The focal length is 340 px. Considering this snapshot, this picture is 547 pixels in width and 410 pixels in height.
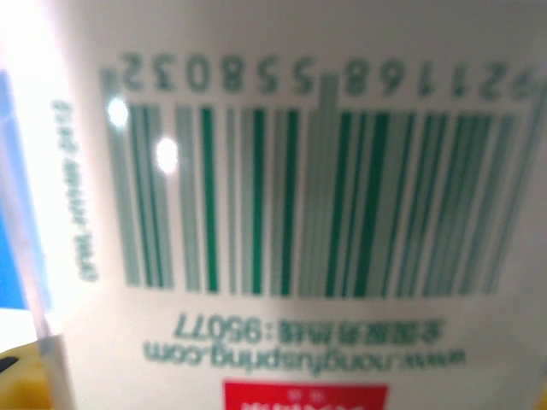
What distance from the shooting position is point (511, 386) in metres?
0.051

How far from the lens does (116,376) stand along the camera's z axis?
51 millimetres

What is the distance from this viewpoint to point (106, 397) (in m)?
0.053

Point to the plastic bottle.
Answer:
(282, 205)

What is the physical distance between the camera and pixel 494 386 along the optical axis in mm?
51

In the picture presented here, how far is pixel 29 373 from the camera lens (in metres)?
0.059

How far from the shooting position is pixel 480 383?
0.051 m

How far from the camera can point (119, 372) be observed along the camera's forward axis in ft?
0.168
